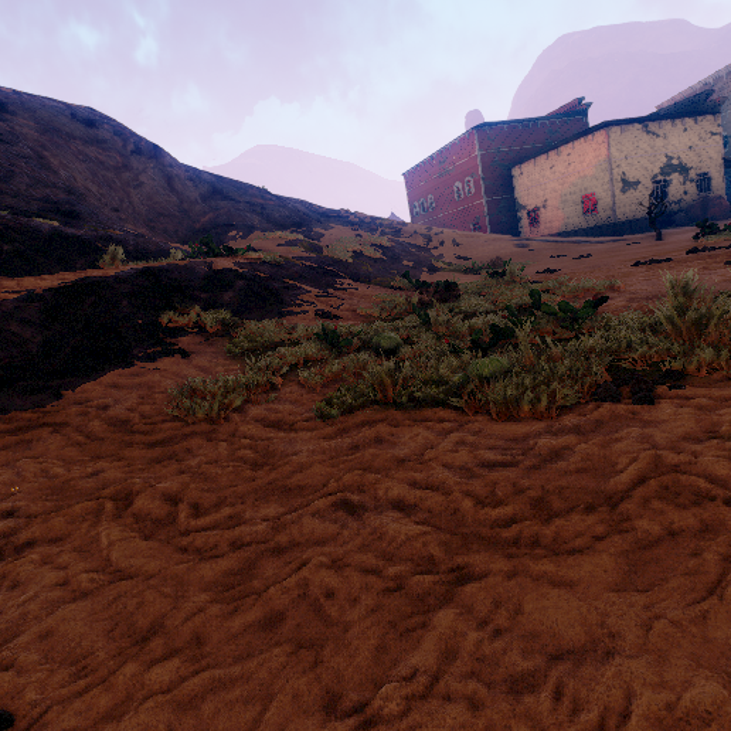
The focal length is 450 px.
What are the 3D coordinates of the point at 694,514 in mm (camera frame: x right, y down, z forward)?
(1167, 524, 1660)

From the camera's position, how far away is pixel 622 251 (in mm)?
15096

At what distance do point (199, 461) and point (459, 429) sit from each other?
1.70 metres

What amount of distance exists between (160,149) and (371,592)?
24070 millimetres

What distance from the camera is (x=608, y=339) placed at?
12.8 ft

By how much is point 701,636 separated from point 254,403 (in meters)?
3.31

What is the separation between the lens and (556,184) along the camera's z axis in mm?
33770

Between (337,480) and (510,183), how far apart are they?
43.0 metres

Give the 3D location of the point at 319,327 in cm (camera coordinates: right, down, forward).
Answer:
(-66, -55, 641)

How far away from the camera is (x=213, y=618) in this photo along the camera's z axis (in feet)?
5.20

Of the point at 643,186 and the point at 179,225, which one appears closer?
the point at 179,225

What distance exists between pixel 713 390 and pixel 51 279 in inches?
293

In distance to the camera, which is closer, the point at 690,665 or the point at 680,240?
the point at 690,665

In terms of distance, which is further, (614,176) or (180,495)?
(614,176)

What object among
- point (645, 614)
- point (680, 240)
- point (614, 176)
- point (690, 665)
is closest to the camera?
point (690, 665)

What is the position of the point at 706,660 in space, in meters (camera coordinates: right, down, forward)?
(0.82, 0.71, 1.15)

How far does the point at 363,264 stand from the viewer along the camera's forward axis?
15.1 metres

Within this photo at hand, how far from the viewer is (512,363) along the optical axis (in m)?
3.39

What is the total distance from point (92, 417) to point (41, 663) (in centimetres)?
287

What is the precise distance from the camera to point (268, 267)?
9913 mm

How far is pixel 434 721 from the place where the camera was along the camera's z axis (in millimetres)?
1112

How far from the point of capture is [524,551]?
65.1 inches

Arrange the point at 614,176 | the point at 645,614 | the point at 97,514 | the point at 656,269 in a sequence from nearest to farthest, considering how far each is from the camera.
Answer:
the point at 645,614, the point at 97,514, the point at 656,269, the point at 614,176
